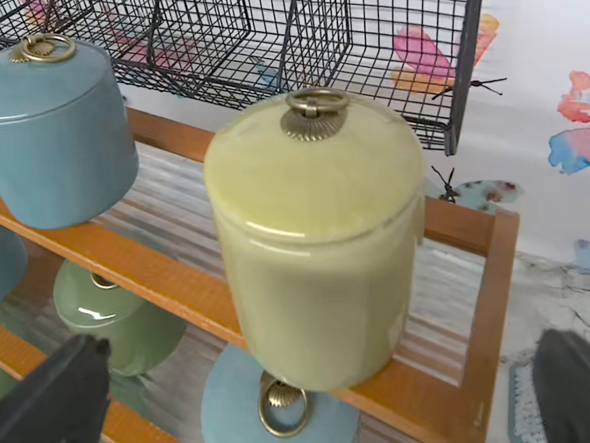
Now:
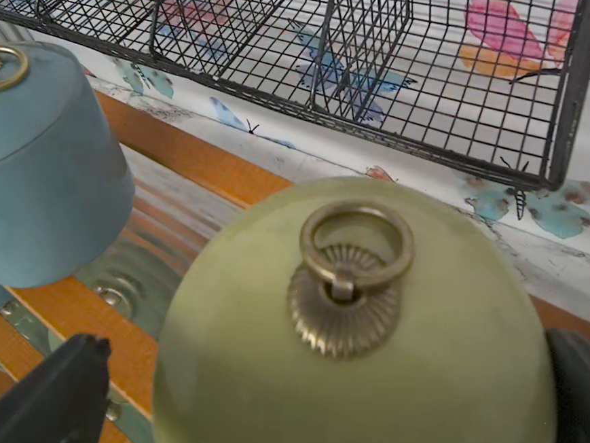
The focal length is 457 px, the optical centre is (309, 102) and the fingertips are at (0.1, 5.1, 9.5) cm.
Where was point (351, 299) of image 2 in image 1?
[315, 115]
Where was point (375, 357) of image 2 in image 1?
[328, 140]
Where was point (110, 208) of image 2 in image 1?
[121, 173]
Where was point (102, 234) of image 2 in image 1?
[115, 191]
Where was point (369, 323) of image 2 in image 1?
[326, 126]
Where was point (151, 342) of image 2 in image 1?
[161, 258]
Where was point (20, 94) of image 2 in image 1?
[69, 66]
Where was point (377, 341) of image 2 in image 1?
[330, 133]
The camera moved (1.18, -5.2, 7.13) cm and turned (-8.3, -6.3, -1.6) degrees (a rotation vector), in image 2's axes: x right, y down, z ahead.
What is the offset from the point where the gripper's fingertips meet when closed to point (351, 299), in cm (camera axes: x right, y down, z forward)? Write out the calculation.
Same point in image 1: (315, 115)
Lens distortion: small
Corrected for the turn = (315, 115) rotated by (8.3, 6.3, 1.6) degrees = (366, 49)
Disparity in y = 49 - 299 = -250 px
Pixels from centre = 49 - 102 = -53 px
Depth = (focal length * move down - pixels from centre * move ahead) / disparity = (457 * (-5.2) - (-53) * 7.13) / (-250) = (-2376.4 - (-377.89)) / (-250) = -1998.51 / (-250) = 8.0 cm
Right of the camera ≈ 0.7 cm
Down from the camera ≈ 3.2 cm
From the fingertips = (right, down, depth) - fingertips = (0.7, 3.2, 8.0) - (0.1, 5.1, 9.5) = (0.6, -1.9, -1.5) cm
Between the fingers? no
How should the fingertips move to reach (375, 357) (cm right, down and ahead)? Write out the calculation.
Same point in image 1: (328, 140)
Lens distortion: small
Corrected for the turn = (328, 140) rotated by (8.3, 6.3, 1.6) degrees = (379, 75)
Disparity in y = 75 - 357 = -282 px
Pixels from centre = 75 - 102 = -27 px
Depth = (focal length * move down - pixels from centre * move ahead) / disparity = (457 * (-5.2) - (-27) * 7.13) / (-282) = (-2376.4 - (-192.51)) / (-282) = -2183.89 / (-282) = 7.7 cm
Right of the camera ≈ 1.1 cm
Down from the camera ≈ 4.1 cm
From the fingertips = (right, down, depth) - fingertips = (1.1, 4.1, 7.7) - (0.1, 5.1, 9.5) = (1.0, -1.0, -1.8) cm
Between the fingers? maybe
